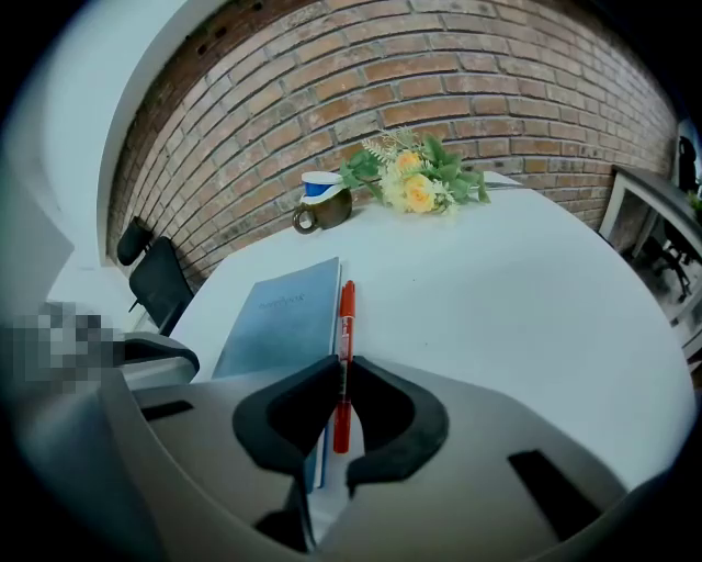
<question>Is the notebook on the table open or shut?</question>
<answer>The notebook is shut.</answer>
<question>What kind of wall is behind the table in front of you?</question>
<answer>There is a brick wall behind the table.</answer>
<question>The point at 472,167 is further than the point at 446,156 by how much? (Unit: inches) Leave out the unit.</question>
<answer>6.9</answer>
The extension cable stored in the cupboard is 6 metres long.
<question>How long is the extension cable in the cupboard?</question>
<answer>The extension cable is 6 metres long.</answer>
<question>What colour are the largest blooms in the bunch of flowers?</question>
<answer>Yellow</answer>
